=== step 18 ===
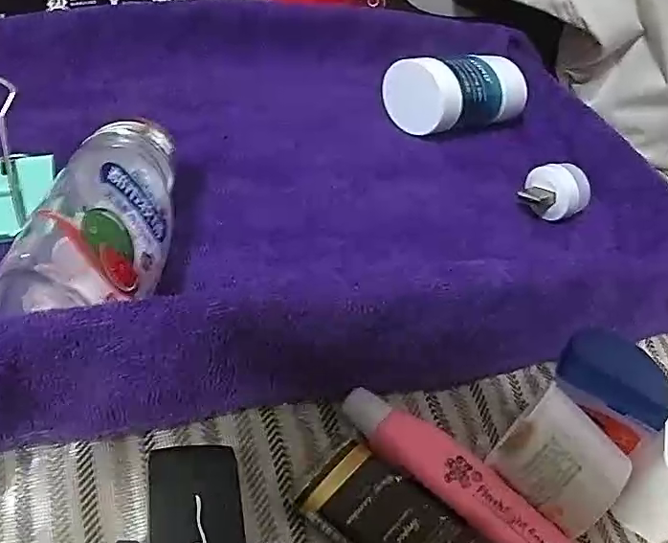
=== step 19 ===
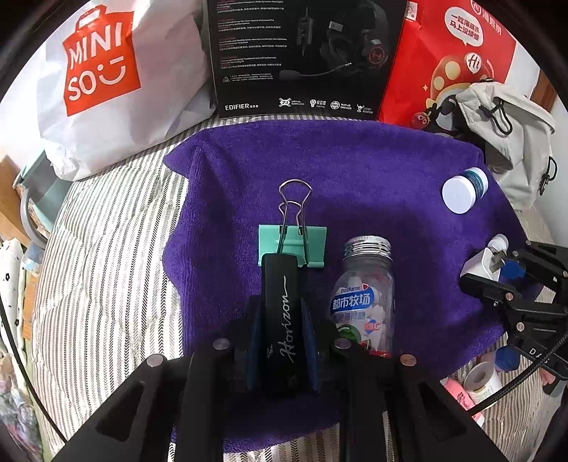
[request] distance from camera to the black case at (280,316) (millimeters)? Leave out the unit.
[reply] 109
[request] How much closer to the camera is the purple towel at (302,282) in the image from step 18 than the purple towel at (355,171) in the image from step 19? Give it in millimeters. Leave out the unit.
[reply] 50
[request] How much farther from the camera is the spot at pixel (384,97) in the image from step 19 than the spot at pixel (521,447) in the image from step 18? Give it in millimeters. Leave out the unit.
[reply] 78
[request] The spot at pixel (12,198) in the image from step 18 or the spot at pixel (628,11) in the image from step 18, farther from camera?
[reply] spot at pixel (628,11) in the image from step 18
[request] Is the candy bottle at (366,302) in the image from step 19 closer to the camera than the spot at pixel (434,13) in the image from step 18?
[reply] yes
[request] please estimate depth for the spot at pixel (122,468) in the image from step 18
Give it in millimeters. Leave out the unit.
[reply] 127
